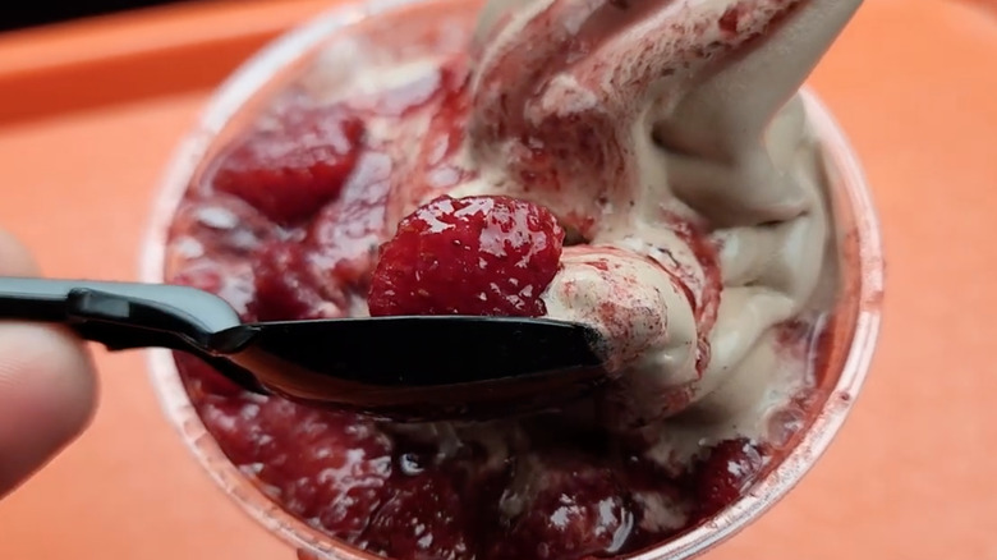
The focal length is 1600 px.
Query: Give me the depth of the whole strawberry at (468, 260). Round it.
Result: Around 18 centimetres.
Query: How much farther into the scene does the point at (834, 151) lie than the point at (246, 335)? Round it.
Result: 4 centimetres.
Query: At what distance from the camera does the strawberry piece at (307, 458) appear? Round it.
Result: Maybe 21 centimetres.
Query: depth from camera for the point at (513, 134)
Round it.
Result: Roughly 21 centimetres.
Query: For this image, determine the depth of the point at (813, 41). Round it.
Result: Its depth is about 20 centimetres.
